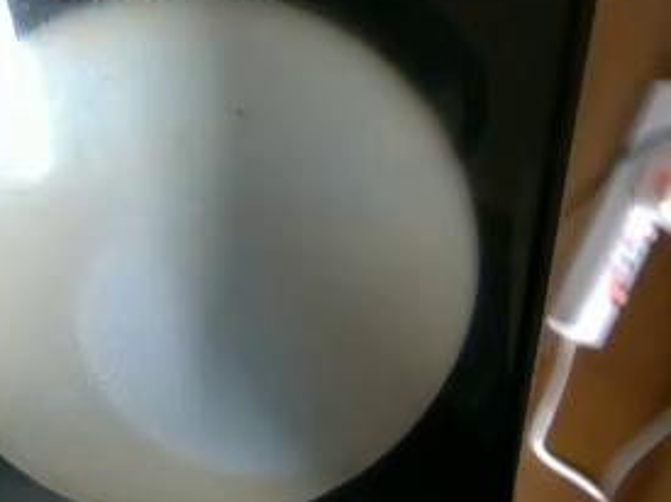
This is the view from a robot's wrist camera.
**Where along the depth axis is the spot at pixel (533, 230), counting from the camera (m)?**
0.083 metres

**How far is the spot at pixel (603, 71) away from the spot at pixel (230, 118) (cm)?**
56.6 centimetres

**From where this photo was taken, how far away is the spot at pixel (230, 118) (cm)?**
7.4 centimetres

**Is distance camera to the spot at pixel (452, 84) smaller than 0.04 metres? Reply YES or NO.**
NO

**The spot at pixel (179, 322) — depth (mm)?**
80 millimetres

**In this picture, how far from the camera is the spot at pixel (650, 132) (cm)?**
64.6 centimetres

